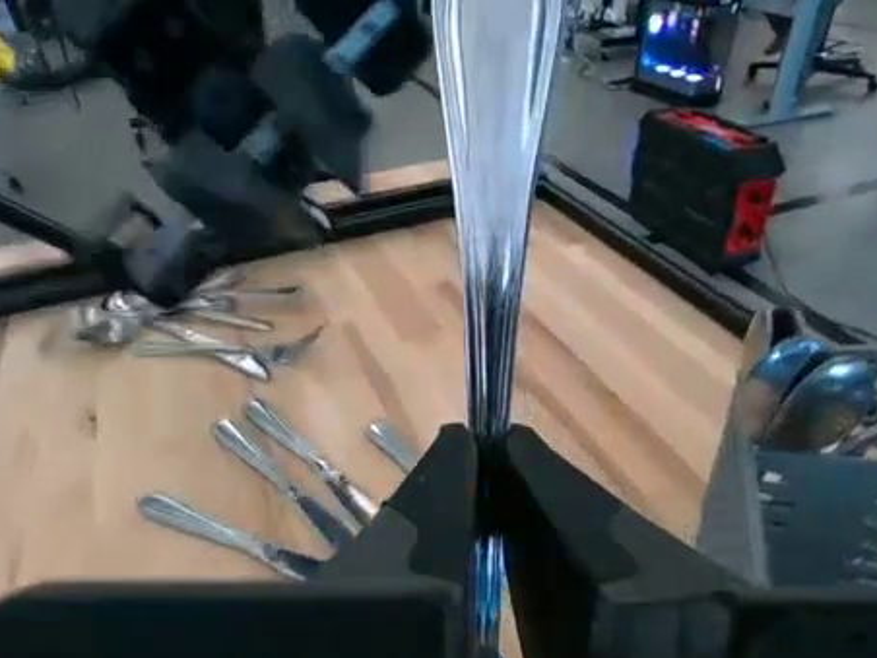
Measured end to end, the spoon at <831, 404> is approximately 51 mm.
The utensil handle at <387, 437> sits 471 mm from the camera.
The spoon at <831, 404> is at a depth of 262 mm.
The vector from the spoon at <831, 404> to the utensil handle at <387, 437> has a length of 293 mm.
